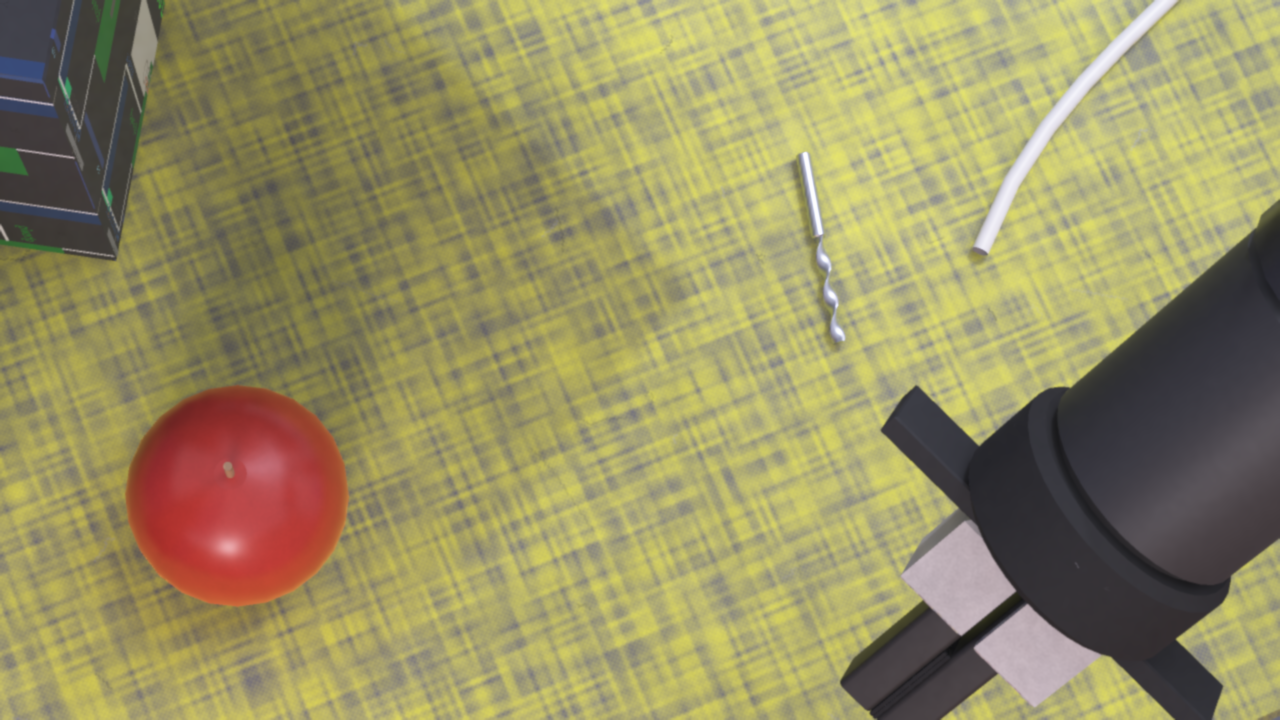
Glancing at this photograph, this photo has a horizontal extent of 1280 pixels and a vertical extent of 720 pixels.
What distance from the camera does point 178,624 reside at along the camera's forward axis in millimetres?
813

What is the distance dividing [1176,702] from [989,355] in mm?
241

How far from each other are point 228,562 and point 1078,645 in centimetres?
26.1

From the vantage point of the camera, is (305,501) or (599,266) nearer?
(305,501)

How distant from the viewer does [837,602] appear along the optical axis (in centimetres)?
83.0

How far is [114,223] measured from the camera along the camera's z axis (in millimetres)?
826

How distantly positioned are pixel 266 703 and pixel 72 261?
6.05 inches

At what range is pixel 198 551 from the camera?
76.6cm

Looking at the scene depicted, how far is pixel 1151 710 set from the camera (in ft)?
2.720

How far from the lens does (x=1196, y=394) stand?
1.898 feet

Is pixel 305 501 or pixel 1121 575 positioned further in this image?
pixel 305 501

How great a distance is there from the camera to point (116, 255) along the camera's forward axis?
0.839 metres

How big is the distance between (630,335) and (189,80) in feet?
0.540

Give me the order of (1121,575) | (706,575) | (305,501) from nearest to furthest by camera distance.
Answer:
1. (1121,575)
2. (305,501)
3. (706,575)

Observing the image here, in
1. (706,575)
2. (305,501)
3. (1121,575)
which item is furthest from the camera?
(706,575)

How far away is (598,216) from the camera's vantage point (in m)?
0.856

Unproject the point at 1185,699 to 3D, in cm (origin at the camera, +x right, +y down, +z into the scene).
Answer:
(12.9, 8.0, 62.7)

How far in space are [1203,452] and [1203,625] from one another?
0.271 m

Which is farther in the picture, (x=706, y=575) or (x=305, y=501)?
(x=706, y=575)

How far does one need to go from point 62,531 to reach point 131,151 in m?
0.121

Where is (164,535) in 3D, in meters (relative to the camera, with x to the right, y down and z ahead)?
(-0.137, 0.051, 0.769)

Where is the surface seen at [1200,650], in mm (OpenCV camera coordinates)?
(176, 91, 835)

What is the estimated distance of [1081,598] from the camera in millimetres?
600
